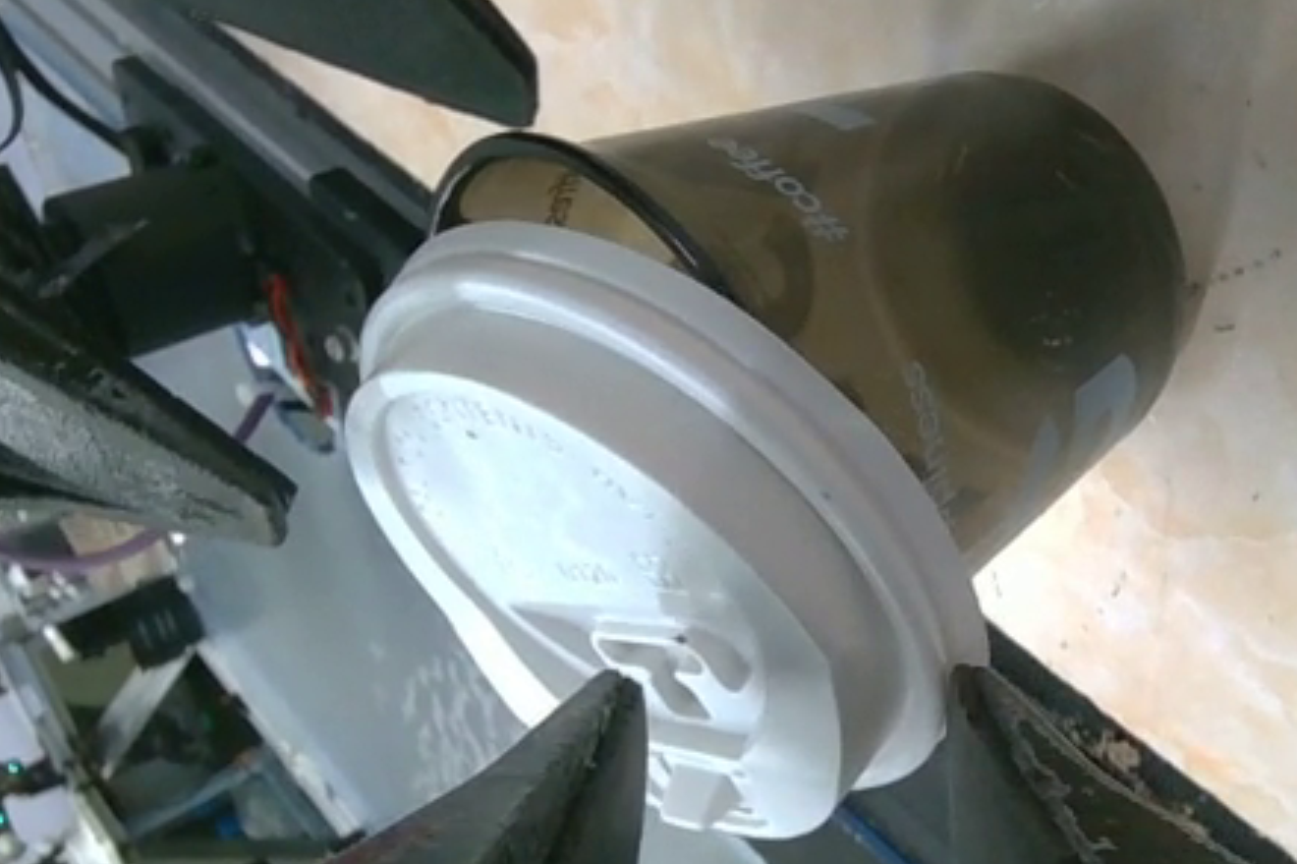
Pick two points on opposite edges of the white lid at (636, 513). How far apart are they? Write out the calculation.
Real size ≈ 8.0 cm
Edge pixels: (393, 283), (909, 771)
Apparent size = √((909 − 393)² + (771 − 283)²) = 710 px
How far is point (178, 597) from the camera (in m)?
0.900
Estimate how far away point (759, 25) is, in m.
0.247
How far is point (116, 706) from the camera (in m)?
2.984
